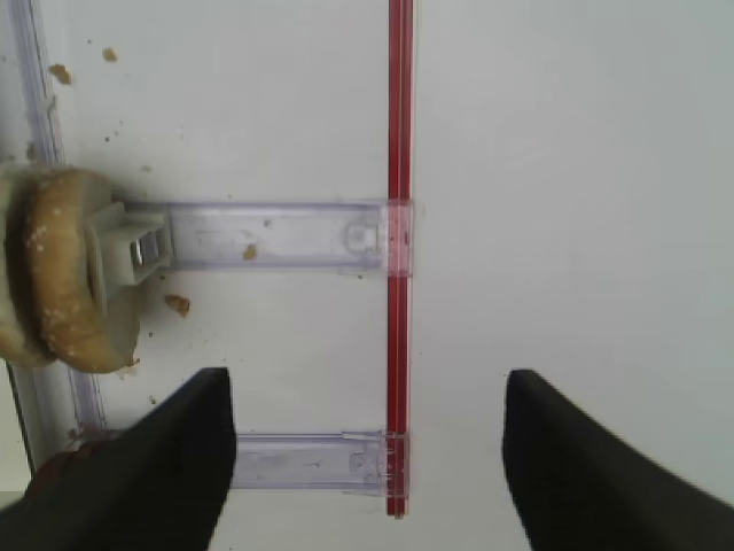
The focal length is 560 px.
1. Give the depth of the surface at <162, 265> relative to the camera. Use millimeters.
It's about 262 mm away.
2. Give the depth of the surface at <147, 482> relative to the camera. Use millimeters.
It's about 78 mm away.
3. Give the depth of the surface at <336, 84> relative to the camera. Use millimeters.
It's about 250 mm away.
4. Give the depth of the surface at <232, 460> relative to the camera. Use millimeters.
It's about 118 mm away.
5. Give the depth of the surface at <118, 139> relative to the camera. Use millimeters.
It's about 259 mm away.
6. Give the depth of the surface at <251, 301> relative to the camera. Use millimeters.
It's about 282 mm away.
